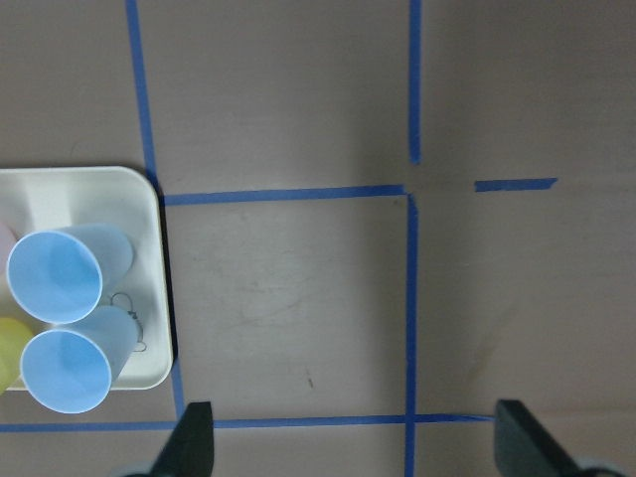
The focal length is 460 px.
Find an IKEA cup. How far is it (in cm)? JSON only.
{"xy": [72, 363], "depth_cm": 42.3}
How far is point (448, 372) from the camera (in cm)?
46.5
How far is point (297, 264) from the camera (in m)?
0.44
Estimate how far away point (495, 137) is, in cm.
40.9
